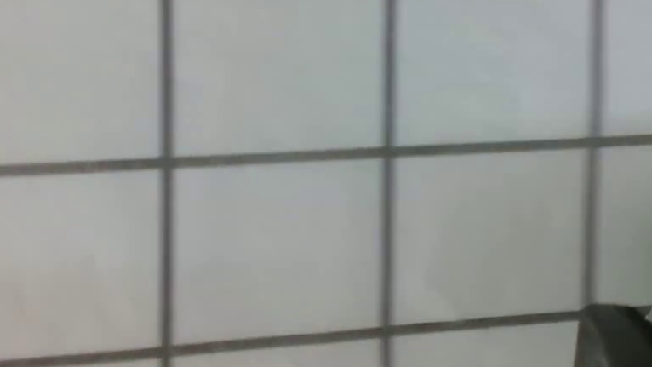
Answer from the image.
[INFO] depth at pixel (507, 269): 0.168 m.
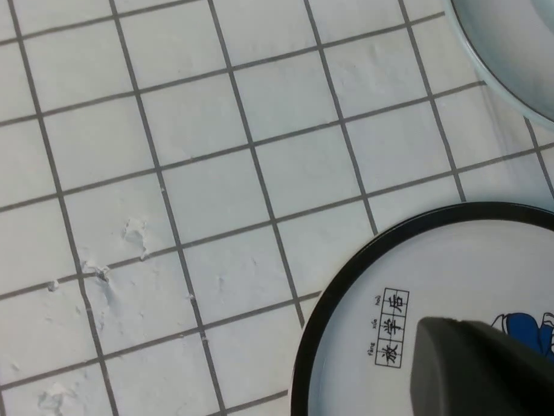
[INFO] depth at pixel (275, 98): 0.270 m.
